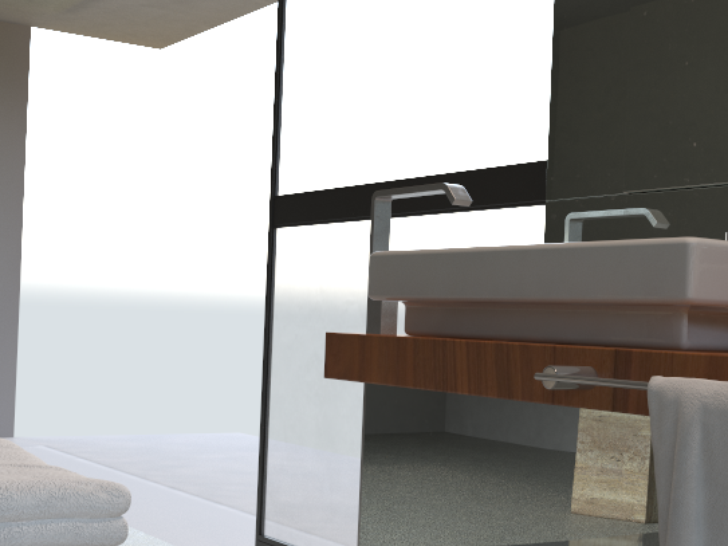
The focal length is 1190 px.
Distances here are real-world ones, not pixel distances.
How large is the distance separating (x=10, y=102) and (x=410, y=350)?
5.32m

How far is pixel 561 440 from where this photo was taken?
1683 millimetres

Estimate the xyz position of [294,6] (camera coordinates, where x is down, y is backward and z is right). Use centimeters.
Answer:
(-136, -615, -36)

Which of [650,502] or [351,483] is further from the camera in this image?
[351,483]

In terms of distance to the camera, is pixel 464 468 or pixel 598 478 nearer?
pixel 598 478

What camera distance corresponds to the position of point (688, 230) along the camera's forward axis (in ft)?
6.72

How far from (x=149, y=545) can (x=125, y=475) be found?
64.2 inches

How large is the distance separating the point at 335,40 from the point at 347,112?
0.38 metres

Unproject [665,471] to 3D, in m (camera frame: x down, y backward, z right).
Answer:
(0.23, -1.34, 0.34)

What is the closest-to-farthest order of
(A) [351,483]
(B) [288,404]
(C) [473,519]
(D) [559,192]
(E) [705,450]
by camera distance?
1. (E) [705,450]
2. (C) [473,519]
3. (D) [559,192]
4. (B) [288,404]
5. (A) [351,483]

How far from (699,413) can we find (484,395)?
491mm

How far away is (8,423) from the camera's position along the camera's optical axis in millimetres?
6674

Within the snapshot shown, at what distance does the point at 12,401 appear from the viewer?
669 cm

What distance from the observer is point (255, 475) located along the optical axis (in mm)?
5468

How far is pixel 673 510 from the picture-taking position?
1304 millimetres

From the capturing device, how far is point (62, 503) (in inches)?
25.0

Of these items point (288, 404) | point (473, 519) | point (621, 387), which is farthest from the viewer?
point (288, 404)

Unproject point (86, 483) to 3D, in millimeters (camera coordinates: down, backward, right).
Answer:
(116, -654, -153)

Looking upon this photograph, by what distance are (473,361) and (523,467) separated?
17 cm

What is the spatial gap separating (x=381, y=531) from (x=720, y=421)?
0.89m

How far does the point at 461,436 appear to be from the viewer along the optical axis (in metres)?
1.87

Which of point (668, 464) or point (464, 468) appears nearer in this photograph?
point (668, 464)

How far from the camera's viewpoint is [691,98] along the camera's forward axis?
6.70 ft
